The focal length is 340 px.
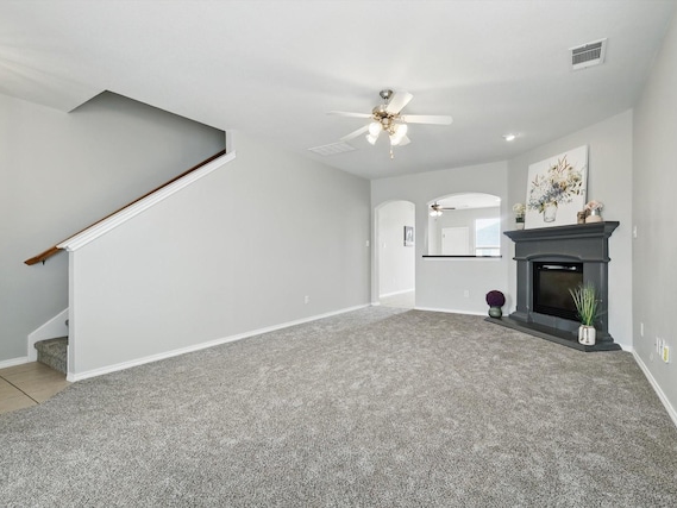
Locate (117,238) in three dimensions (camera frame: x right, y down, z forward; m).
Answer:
(-2.08, -0.15, 3.29)

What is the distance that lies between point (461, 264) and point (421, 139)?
8.32ft

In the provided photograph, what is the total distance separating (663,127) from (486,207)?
8730 millimetres

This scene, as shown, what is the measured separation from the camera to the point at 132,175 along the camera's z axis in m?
4.28

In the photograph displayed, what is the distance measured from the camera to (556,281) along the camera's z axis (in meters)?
4.55

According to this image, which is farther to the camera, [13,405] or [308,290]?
[308,290]

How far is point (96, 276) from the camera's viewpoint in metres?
3.15

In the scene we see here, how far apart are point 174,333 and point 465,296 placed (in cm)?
459

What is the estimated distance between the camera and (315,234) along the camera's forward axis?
5562 millimetres

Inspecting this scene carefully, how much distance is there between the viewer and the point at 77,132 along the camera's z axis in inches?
151

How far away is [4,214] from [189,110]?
2.03m

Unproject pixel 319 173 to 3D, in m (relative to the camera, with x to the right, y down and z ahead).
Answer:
(-0.31, -1.34, 5.66)

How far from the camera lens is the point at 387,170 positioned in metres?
6.18

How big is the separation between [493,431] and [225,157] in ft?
12.7

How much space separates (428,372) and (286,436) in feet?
4.87

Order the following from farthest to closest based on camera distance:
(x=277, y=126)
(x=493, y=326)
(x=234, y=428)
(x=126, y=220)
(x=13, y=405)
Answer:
(x=493, y=326) > (x=277, y=126) > (x=126, y=220) > (x=13, y=405) > (x=234, y=428)

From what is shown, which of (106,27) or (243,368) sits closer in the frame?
(106,27)

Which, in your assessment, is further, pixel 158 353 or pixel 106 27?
pixel 158 353

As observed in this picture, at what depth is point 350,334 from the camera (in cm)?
443

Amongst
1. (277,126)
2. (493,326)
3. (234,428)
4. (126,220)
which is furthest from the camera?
(493,326)

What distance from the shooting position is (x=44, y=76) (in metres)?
3.01

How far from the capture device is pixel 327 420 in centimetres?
218

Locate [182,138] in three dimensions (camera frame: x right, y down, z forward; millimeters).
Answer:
(-2132, -1585, 4767)
